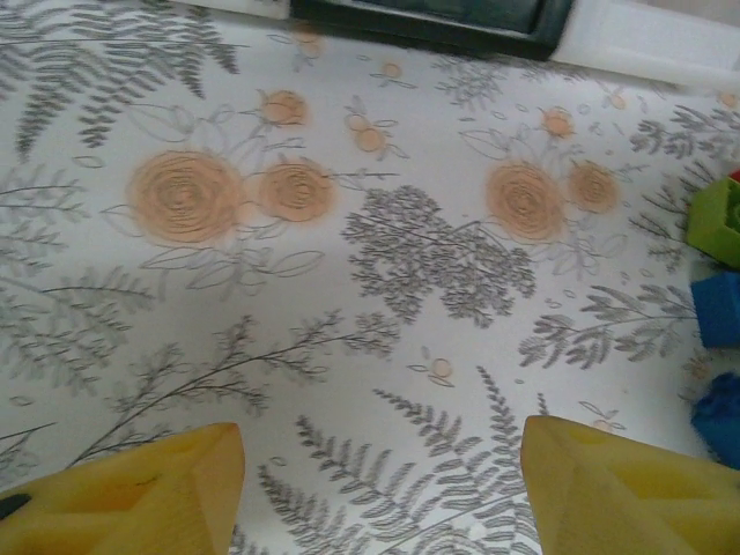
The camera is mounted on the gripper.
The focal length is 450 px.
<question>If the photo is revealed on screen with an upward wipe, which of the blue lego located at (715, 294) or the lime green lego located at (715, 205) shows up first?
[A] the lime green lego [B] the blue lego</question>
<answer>B</answer>
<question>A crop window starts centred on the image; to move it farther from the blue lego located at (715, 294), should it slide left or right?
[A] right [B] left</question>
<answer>B</answer>
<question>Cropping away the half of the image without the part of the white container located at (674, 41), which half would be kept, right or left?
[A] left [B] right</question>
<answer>B</answer>
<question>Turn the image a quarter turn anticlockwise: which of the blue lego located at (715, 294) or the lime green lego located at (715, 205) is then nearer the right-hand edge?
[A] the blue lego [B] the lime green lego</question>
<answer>A</answer>
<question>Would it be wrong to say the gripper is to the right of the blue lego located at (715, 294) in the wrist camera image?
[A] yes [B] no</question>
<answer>A</answer>
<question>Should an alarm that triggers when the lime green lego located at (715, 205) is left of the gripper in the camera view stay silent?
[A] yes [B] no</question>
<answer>A</answer>
